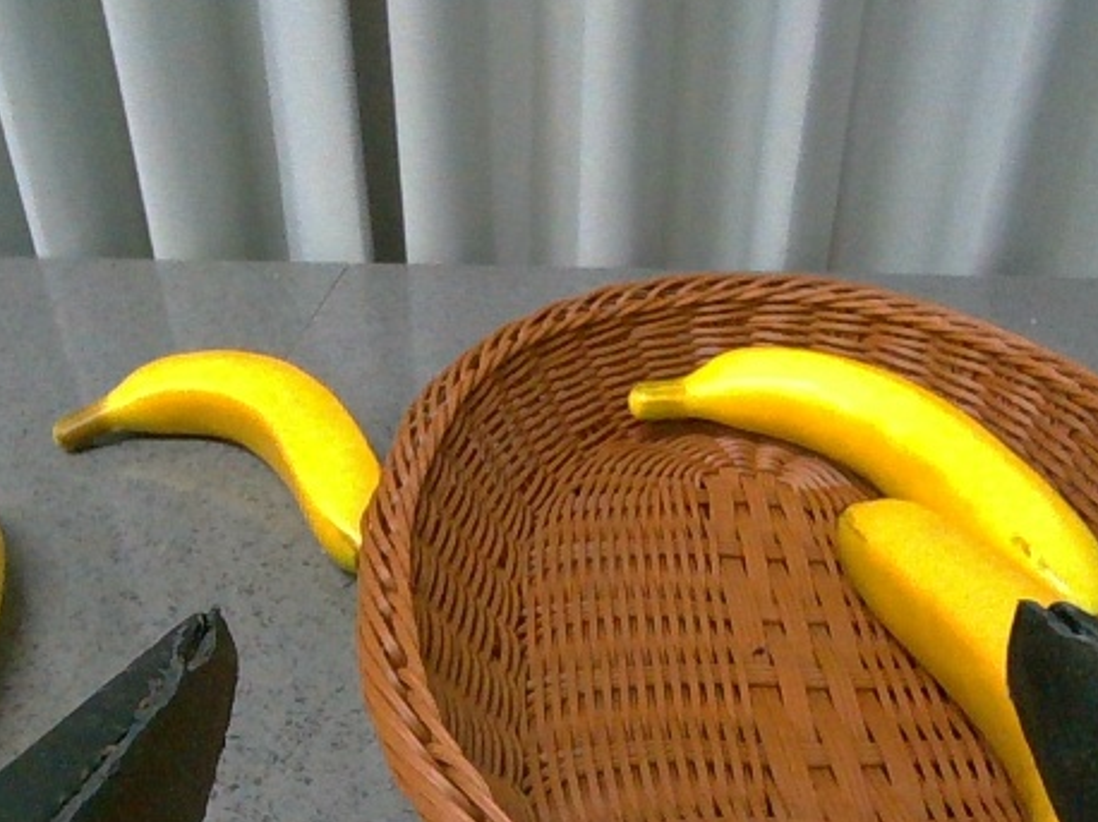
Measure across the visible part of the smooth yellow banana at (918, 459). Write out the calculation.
Real size ≈ 15.3 cm
Edge pixels: (702, 367), (1092, 534)
Size in pixels = √((1092 − 702)² + (534 − 367)²) = 424 px
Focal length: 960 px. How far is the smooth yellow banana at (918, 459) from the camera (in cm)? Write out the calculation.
Distance from the camera = focal length × real size / size in pixels = 960 × 15.3 / 424 = 34.6 cm
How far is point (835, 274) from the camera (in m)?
0.645
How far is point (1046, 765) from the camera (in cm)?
9.4
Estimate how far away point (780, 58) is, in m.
0.565
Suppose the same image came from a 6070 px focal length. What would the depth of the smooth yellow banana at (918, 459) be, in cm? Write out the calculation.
Distance from the camera = focal length × real size / size in pixels = 6070 × 15.3 / 424 = 219.0 cm
